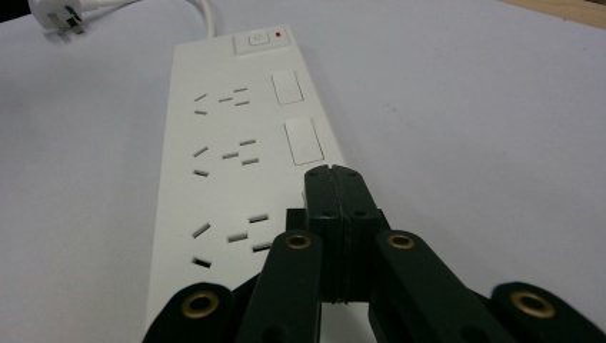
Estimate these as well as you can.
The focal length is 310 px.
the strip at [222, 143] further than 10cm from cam Yes
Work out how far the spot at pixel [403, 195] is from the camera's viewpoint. 15.3cm
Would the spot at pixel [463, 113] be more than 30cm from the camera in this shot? No
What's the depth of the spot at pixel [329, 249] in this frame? 7.8cm
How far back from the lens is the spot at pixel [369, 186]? 15.8cm
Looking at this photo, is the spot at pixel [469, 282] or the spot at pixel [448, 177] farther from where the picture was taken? The spot at pixel [448, 177]
